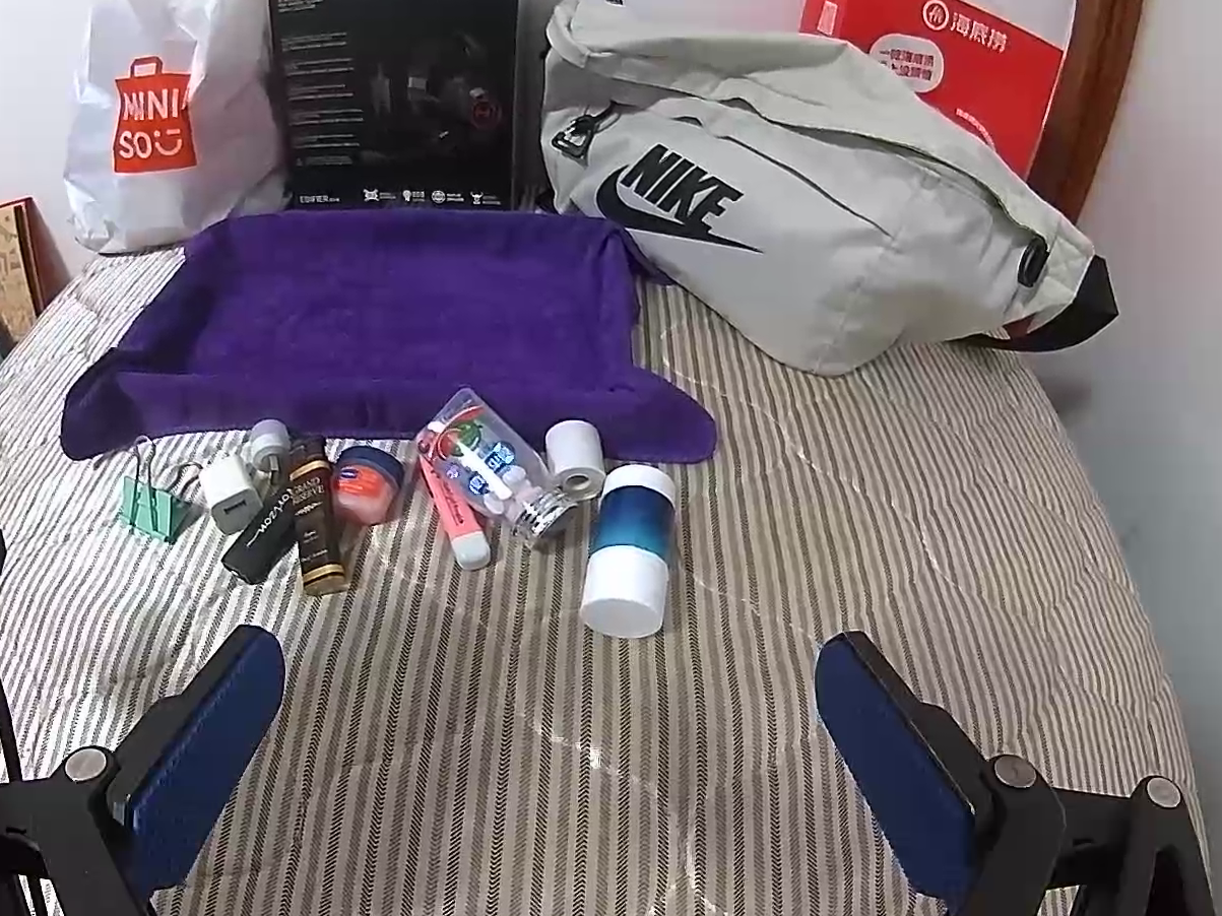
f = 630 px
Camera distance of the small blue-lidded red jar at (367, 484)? Looks like 29.9 cm.
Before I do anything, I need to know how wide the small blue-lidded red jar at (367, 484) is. I'd estimate 3.7 cm.
